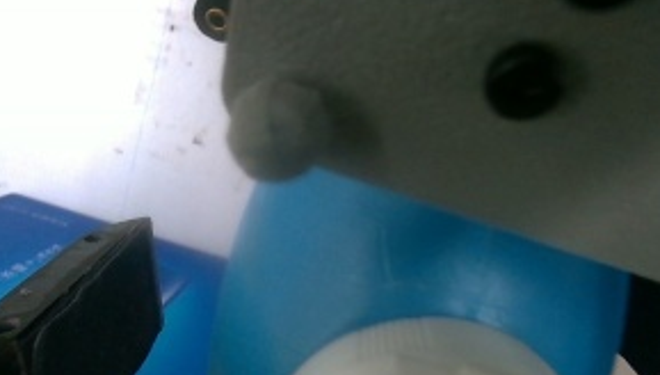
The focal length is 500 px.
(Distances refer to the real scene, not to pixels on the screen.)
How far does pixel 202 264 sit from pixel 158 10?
173 mm

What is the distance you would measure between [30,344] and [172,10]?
0.310 meters

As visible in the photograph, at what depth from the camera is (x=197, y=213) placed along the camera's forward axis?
1.192ft

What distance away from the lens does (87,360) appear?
0.240 feet

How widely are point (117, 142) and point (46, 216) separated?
70mm

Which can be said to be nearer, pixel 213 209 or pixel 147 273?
pixel 147 273

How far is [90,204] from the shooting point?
365 millimetres

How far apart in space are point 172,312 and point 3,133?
0.197m

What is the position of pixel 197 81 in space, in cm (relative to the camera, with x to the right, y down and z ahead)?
(-9.0, -7.2, 34.1)

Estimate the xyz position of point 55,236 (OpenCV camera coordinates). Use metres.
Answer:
(-0.178, 0.032, 0.319)

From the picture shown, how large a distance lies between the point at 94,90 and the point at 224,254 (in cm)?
14.7

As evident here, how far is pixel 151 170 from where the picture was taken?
0.357 metres

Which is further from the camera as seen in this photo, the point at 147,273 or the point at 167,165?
the point at 167,165

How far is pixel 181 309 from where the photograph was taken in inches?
11.14

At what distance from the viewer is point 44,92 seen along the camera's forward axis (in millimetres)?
347

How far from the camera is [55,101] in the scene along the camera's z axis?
1.142ft

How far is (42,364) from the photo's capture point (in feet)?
0.202

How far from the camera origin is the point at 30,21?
33.6 centimetres

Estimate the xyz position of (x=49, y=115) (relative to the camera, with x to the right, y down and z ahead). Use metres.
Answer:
(-0.199, -0.051, 0.351)

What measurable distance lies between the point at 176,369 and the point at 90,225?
163 mm
